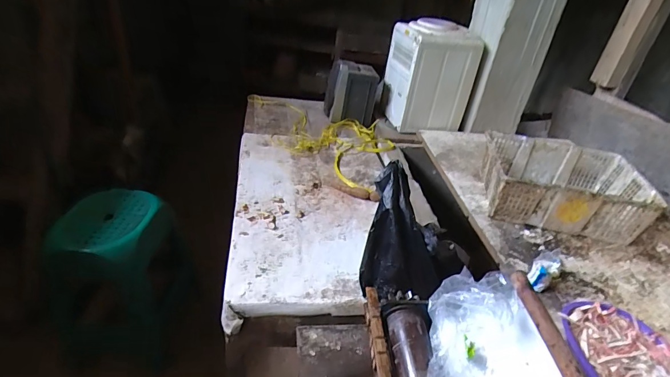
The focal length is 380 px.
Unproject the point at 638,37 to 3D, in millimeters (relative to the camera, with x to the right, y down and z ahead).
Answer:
(1237, -616, 1531)

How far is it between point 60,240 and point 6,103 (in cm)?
66.0

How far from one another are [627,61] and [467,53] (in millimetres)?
691

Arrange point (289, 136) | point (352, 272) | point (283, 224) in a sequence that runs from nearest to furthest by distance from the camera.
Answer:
point (352, 272) < point (283, 224) < point (289, 136)

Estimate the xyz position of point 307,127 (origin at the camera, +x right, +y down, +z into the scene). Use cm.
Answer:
(-12.8, -29.1, 177.8)

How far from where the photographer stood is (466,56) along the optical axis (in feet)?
5.141

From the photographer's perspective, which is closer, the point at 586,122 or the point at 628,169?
the point at 628,169

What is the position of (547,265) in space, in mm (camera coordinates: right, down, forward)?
(548, 200, 970)

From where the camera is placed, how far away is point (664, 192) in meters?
1.368

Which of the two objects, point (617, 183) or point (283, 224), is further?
point (617, 183)

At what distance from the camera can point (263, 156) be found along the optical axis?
139.6cm

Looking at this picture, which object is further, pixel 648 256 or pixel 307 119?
pixel 307 119

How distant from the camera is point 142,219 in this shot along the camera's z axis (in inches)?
41.76

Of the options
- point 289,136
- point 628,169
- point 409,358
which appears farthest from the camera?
point 289,136

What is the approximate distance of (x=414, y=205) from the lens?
127.3cm

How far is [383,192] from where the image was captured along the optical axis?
0.876 m

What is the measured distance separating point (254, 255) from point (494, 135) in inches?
37.09

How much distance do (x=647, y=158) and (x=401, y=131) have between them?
94.9cm

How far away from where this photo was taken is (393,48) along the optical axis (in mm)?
1680

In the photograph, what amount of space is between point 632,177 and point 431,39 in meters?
0.864

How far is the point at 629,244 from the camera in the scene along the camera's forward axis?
1152mm

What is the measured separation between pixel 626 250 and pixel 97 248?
1.503 m

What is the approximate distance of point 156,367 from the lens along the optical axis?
1.365 m
